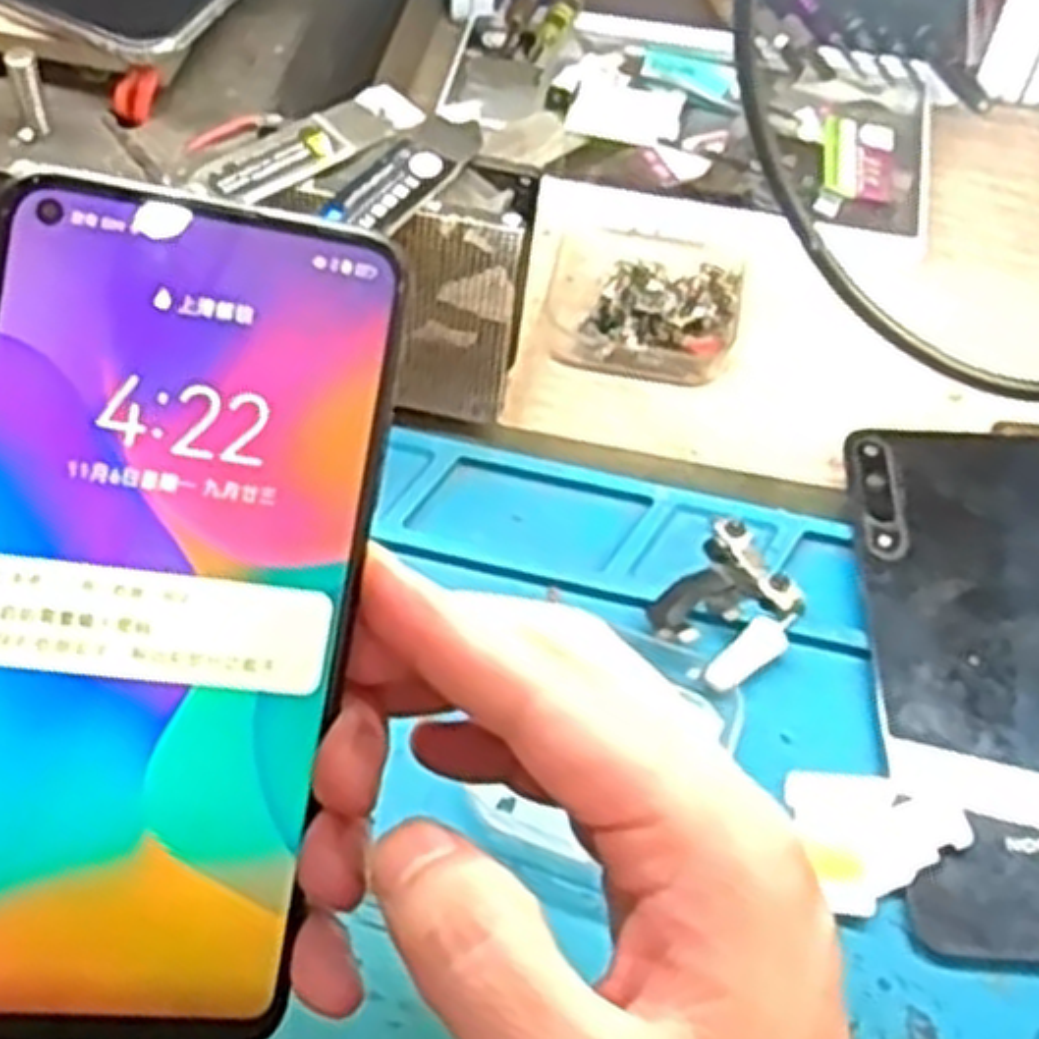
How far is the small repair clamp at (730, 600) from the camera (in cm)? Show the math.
Endpoints: (703, 545), (790, 641)
Physical span: about 3.6 cm
Span in pixels = sqrt((790 - 703)^2 + (641 - 545)^2) = 130 px
Focal length: about 1370 px
Distance from the camera = focal length * physical span / span in pixels = 1370 * 3.6 / 130 = 37.9 cm
